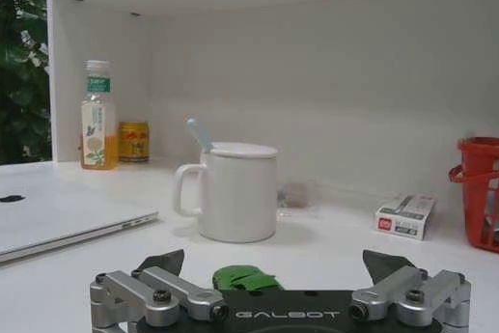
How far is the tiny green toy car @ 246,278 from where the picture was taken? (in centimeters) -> The camera is 27.8 cm from the tiny green toy car @ 246,278.
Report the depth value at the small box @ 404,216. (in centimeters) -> 45.2 cm or so.
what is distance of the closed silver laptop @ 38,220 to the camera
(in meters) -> The camera is 0.396 m from the closed silver laptop @ 38,220.
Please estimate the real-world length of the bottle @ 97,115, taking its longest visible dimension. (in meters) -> Around 0.202 m, longest side.
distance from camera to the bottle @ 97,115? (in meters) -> Looks like 0.694 m.
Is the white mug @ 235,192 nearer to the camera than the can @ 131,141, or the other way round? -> It's the white mug.
